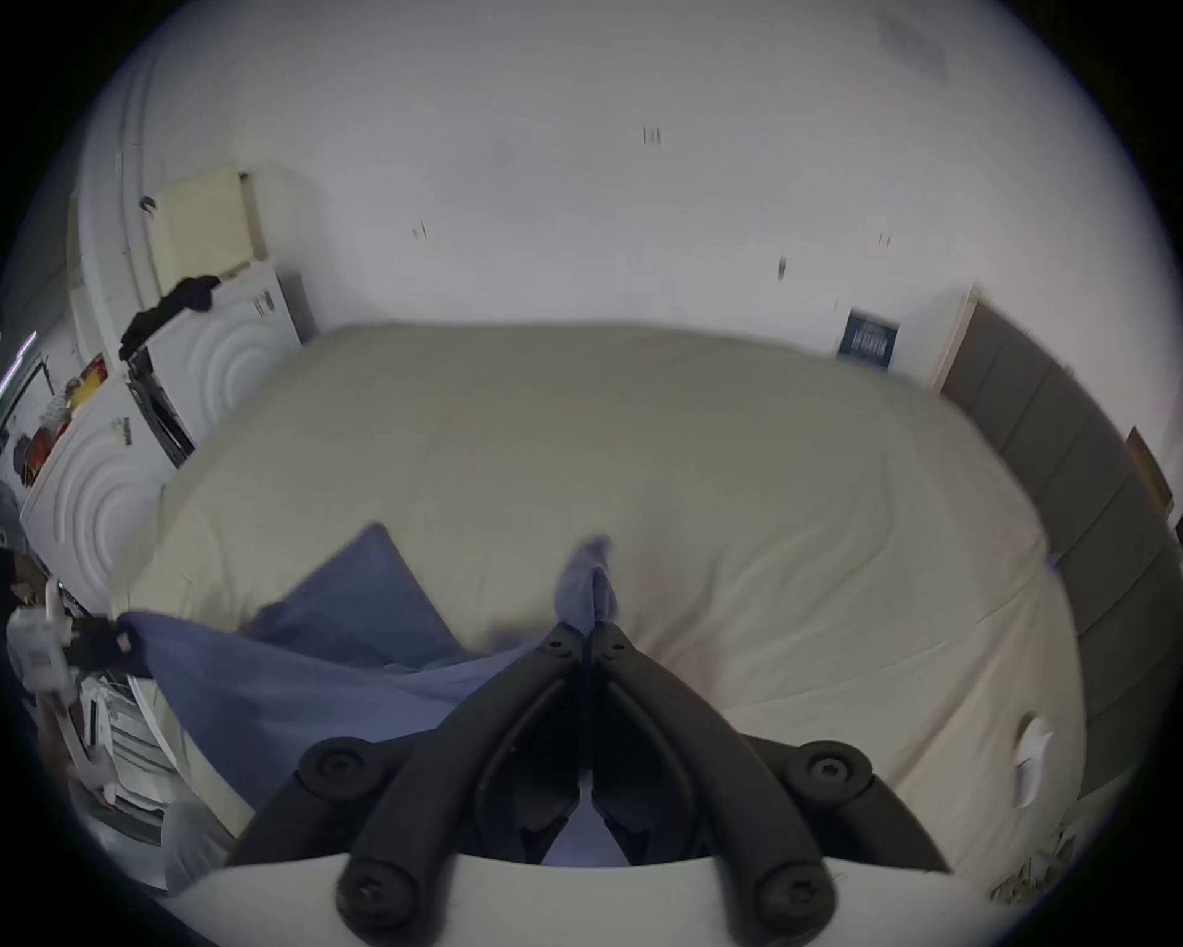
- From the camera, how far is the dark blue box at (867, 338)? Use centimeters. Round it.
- 73 centimeters, roughly.
